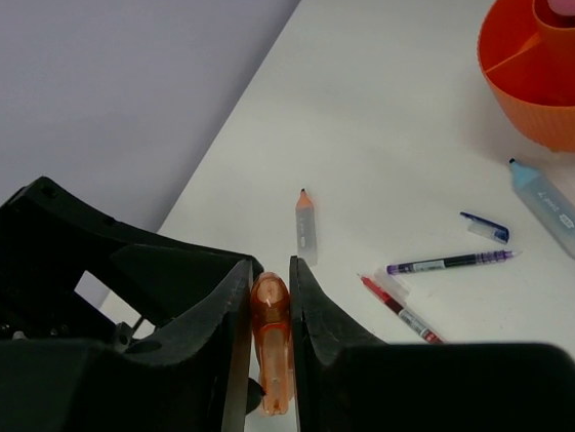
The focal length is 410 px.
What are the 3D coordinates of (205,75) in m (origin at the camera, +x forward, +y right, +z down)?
(0.676, -0.137, -0.235)

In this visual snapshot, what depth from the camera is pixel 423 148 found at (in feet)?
1.420

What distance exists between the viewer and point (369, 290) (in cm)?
41.9

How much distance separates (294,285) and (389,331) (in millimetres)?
309

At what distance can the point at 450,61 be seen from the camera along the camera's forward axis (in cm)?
44.7

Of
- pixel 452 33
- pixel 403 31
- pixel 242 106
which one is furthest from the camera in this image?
pixel 242 106

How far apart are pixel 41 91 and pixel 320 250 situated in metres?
0.445

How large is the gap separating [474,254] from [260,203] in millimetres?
300

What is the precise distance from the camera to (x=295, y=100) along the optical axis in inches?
23.59

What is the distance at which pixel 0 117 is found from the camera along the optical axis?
1.790ft

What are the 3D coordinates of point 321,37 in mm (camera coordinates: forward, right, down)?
(610, 51, -270)

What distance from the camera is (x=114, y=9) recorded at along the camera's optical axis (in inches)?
22.08

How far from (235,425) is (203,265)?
0.409 ft

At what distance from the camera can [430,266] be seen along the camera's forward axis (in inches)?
14.91

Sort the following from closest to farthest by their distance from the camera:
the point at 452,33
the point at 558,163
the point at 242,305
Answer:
the point at 242,305 → the point at 558,163 → the point at 452,33

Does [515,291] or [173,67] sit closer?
[515,291]

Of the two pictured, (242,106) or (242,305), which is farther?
(242,106)

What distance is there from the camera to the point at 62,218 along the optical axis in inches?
7.55

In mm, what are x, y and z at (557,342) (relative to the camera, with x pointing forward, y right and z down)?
(303, 204, 95)

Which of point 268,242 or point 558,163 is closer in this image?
point 558,163

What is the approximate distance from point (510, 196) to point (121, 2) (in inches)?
21.82

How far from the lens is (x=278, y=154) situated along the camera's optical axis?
1.920 feet

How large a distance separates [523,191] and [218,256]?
10.99 inches
